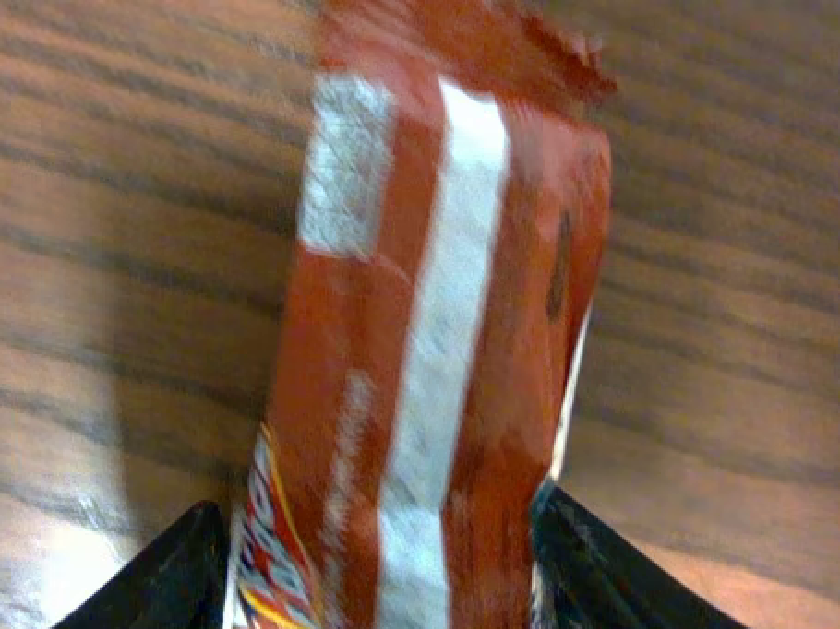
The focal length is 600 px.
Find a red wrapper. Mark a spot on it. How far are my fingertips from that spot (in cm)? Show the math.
Where the fingertips would meet: at (358, 549), depth ≈ 9.5 cm
Red wrapper: at (458, 172), depth ≈ 8.6 cm
Ahead = object depth − fingertip depth = 8.6 − 9.5 = -0.9 cm
Right of the fingertips ≈ 1.4 cm
Down from the fingertips ≈ -5.7 cm
Total distance = √(ahead² + right² + down²) = √((-0.9)² + 1.4² + (-5.7)²) = 5.9 cm
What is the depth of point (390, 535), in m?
0.087
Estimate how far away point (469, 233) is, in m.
0.087
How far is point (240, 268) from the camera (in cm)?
9.3
